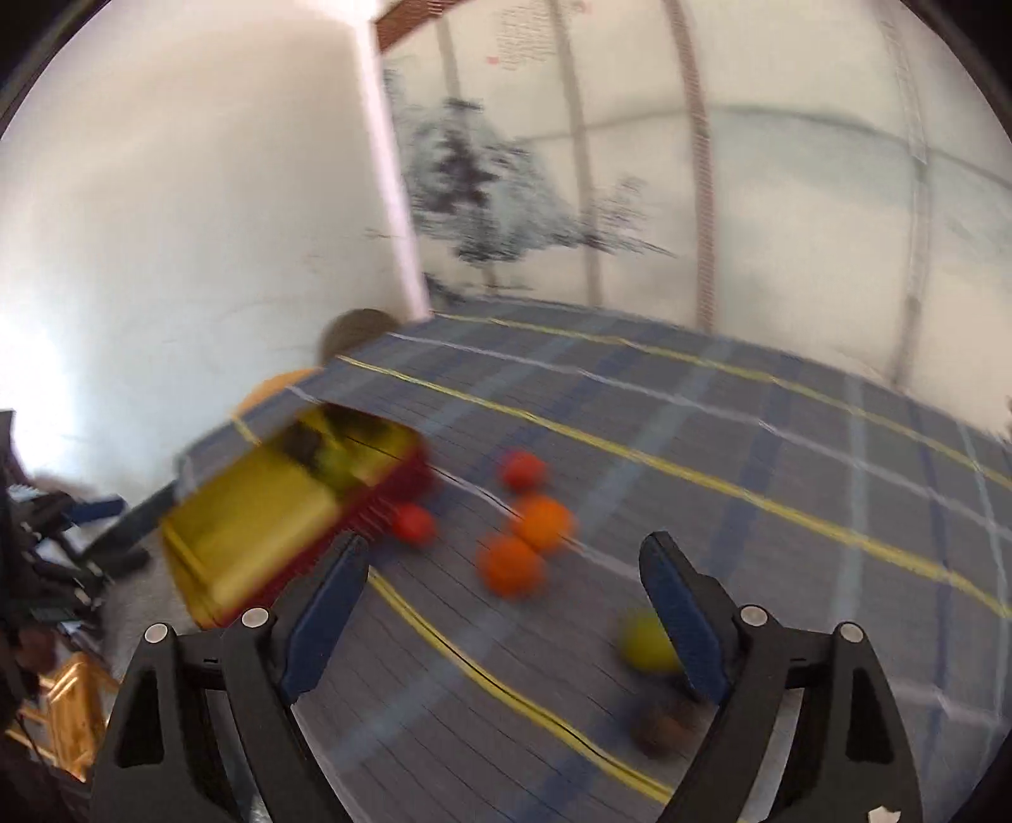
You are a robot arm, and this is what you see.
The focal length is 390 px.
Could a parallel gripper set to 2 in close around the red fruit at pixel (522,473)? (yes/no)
Yes.
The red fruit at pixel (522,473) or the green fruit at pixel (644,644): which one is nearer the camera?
green fruit
